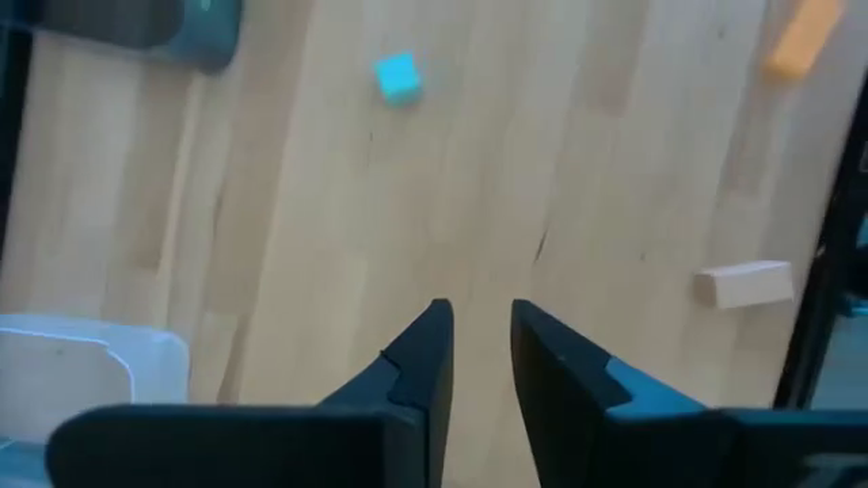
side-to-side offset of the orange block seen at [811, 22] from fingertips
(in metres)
0.297 to the right
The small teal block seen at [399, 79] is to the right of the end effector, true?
No.
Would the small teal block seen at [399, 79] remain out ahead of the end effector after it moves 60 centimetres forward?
No.
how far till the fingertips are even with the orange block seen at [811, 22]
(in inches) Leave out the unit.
12.0
